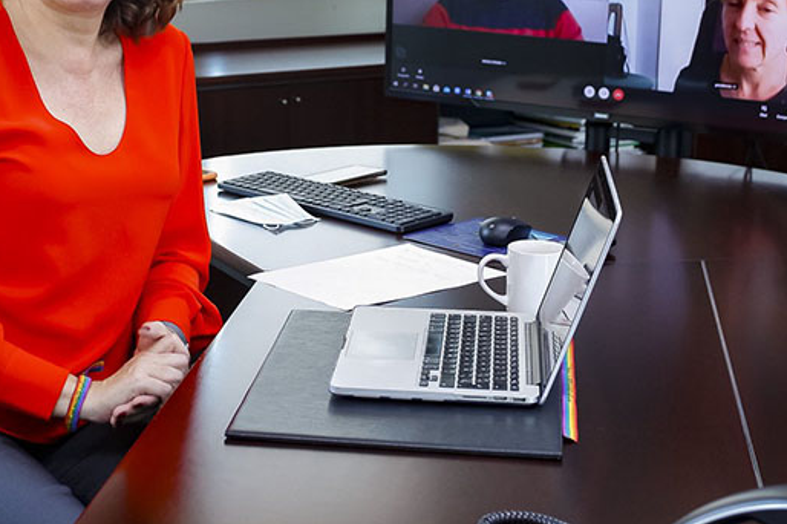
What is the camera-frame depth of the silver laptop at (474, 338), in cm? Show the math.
Edge pixels: (330, 393), (621, 212)
Physical size parallel to the image plane ≈ 38.4 cm
Size in pixels = √((621 − 330)² + (393 − 212)²) = 343 px
Focal length ≈ 1340 px
Distance from the camera = focal length × physical size / size in pixels = 1340 × 38.4 / 343 = 150.0 cm
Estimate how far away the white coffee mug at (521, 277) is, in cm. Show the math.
Edge pixels: (477, 267), (556, 266)
Physical size parallel to the image plane ≈ 9.9 cm
Size in pixels = √((556 − 477)² + (267 − 266)²) = 79 px
Distance from the camera = focal length × physical size / size in pixels = 1340 × 9.9 / 79 = 167.9 cm
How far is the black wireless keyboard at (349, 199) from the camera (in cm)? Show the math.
Edge pixels: (227, 179), (438, 226)
Physical size parallel to the image plane ≈ 35.9 cm
Size in pixels = √((438 − 227)² + (226 − 179)²) = 216 px
Distance from the camera = focal length × physical size / size in pixels = 1340 × 35.9 / 216 = 222.7 cm
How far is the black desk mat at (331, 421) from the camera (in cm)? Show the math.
Edge pixels: (254, 377), (561, 396)
Physical size parallel to the image plane ≈ 31.3 cm
Size in pixels = √((561 − 254)² + (396 − 377)²) = 308 px
Distance from the camera = focal length × physical size / size in pixels = 1340 × 31.3 / 308 = 136.2 cm
